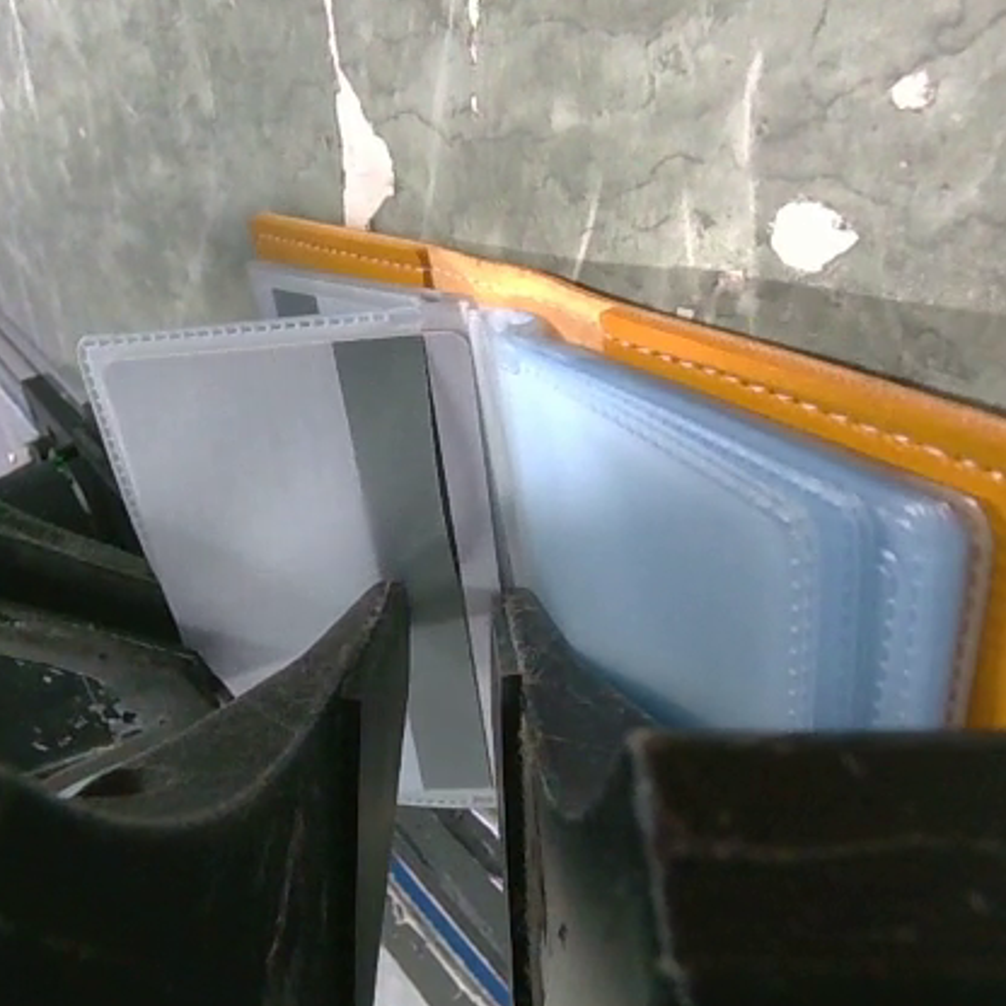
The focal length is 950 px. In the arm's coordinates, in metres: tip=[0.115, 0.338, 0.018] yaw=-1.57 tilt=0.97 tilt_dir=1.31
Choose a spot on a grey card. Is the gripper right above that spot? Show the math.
Grey card: pixel (288, 472)
Spot straight below the gripper: (473, 593)
Offset right in the picture ≈ -0.025 m
Offset up in the picture ≈ 0.015 m
Picture right, in the arm's axes = (cos(yaw), sin(yaw)) = (cos(-1.57), sin(-1.57)) = (0.001, -1.000)
Picture up, in the arm's axes = (-sin(yaw), cos(yaw)) = (1.000, 0.001)
Move = offset right × picture right + offset up × picture up = -0.025 × (0.001, -1.000) + 0.015 × (1.000, 0.001) = (0.015, 0.025) m
Target = tip + move = (0.115, 0.338) + (0.015, 0.025) = (0.130, 0.363) m
Length of the move = √(0.015² + 0.025²) = 0.029 m
Lined up (within 0.02 m)? 0.029 ≥ 0.02, so no
